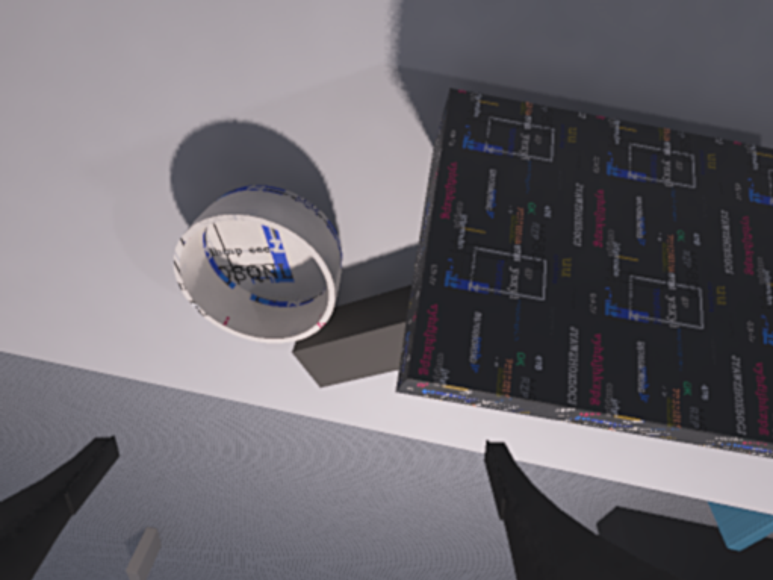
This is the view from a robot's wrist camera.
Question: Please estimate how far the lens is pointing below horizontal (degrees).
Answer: 50 degrees.

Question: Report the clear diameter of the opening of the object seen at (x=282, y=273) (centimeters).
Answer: 8.2 centimeters.

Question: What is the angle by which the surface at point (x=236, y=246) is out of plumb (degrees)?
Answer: 90 degrees.

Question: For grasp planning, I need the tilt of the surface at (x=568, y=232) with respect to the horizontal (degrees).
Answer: 58 degrees.

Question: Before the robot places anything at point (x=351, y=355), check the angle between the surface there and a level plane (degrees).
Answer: 0 degrees.

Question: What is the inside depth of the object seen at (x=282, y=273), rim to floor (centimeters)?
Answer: 3.3 centimeters.

